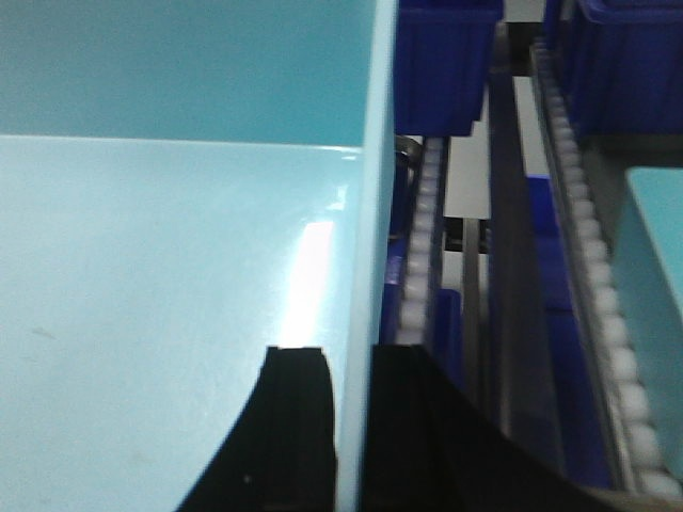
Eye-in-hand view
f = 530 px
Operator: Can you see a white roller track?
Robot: yep
